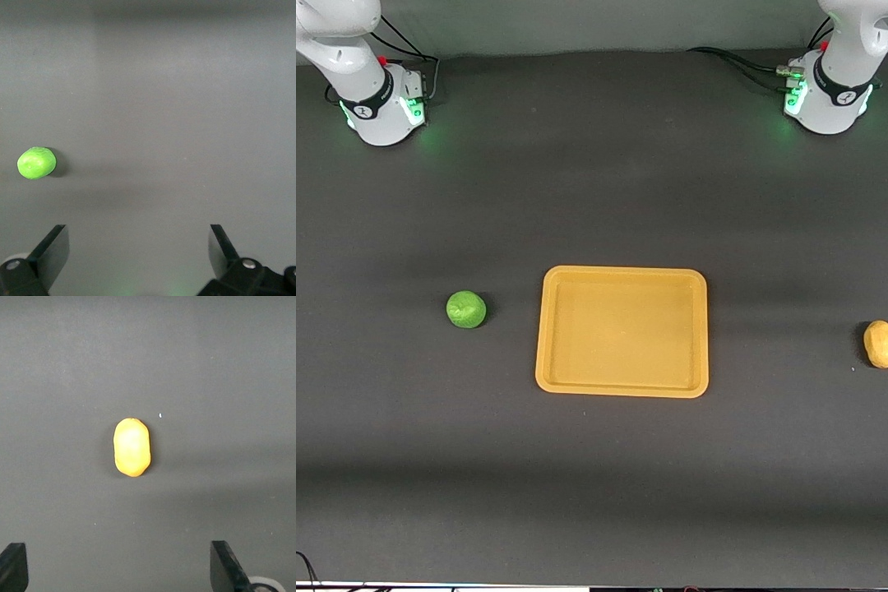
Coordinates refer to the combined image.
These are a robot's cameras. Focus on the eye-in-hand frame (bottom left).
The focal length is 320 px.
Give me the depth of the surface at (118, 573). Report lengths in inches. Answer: I'd say 22.5 in.
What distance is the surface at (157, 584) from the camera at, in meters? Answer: 0.575 m or so.
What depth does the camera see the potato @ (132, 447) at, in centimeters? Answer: 47.5 cm from the camera.
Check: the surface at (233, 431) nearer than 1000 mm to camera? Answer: Yes
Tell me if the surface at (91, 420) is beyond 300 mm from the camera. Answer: Yes
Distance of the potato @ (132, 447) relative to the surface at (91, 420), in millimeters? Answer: Roughly 97 mm in a straight line.
